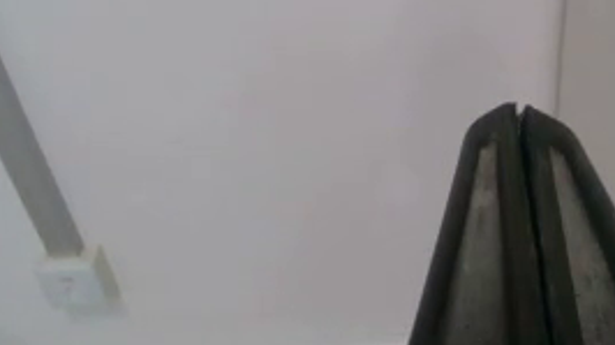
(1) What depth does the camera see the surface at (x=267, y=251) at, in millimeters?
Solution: 926mm
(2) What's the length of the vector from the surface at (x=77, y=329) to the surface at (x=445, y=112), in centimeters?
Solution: 55.3cm
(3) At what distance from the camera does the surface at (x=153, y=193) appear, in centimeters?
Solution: 88.1cm
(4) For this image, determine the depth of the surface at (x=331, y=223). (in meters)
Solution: 0.893m
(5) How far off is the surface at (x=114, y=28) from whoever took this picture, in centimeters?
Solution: 76.6cm
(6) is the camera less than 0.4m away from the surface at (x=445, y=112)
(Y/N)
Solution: N
